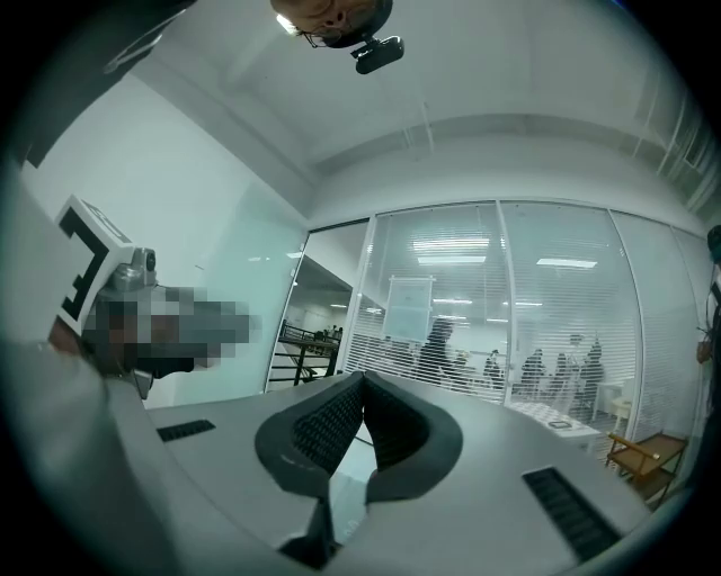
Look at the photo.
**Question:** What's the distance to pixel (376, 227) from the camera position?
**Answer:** about 1.51 meters

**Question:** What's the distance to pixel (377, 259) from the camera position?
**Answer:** about 1.40 meters

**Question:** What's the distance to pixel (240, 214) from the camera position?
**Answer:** about 1.40 meters

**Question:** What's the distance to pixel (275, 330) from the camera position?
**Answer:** about 1.77 meters

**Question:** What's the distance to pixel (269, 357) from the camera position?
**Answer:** about 1.72 meters

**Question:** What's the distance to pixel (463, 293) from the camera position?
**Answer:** about 0.99 meters

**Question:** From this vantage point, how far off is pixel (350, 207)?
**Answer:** about 1.78 meters

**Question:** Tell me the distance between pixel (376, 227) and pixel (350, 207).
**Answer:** about 0.50 meters

